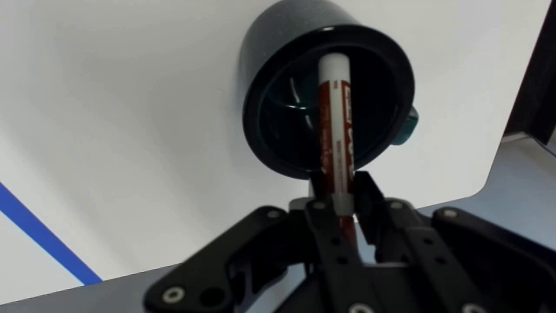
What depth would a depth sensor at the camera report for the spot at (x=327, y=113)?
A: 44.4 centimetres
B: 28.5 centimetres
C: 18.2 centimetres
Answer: C
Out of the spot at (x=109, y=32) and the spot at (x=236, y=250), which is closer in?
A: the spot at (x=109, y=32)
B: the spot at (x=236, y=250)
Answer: B
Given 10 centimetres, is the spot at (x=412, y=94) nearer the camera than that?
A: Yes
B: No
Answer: B
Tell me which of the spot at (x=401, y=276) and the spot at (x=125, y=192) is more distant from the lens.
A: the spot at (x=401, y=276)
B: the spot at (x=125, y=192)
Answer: B
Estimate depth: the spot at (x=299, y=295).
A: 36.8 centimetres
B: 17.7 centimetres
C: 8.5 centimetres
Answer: C
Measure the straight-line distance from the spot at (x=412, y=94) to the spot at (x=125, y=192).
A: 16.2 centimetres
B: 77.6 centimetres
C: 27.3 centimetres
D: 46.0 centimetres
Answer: C
